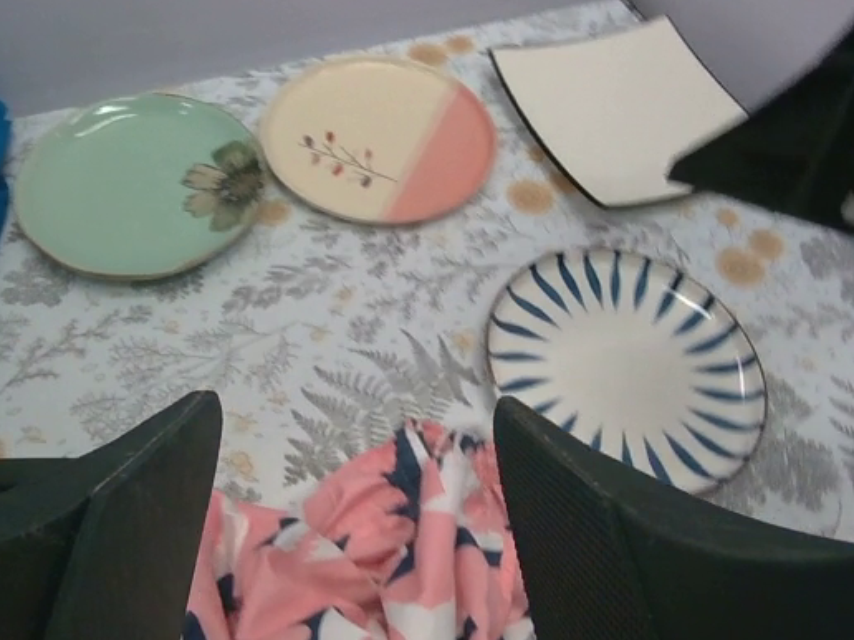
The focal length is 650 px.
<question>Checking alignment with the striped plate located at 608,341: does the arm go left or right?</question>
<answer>right</answer>
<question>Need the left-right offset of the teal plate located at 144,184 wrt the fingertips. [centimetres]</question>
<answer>17.7 centimetres left</answer>
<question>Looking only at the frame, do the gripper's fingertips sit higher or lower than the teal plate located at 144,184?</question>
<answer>lower</answer>
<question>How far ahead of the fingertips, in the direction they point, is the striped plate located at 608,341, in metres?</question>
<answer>roughly 0.224 metres</answer>
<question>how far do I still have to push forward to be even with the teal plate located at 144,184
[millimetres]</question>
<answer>roughly 353 millimetres</answer>
